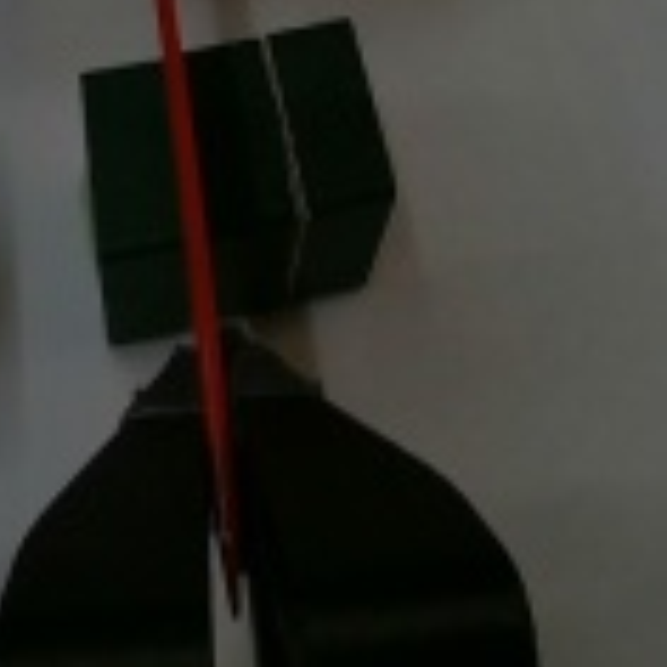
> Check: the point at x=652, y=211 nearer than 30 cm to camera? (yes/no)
yes
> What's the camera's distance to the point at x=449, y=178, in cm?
approx. 21.9 cm
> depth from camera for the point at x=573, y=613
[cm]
approx. 19.2 cm
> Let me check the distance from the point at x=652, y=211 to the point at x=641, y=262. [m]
approx. 0.012 m
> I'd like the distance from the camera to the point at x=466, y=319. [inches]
approx. 8.2 in
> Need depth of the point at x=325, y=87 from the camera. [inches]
approx. 7.0 in
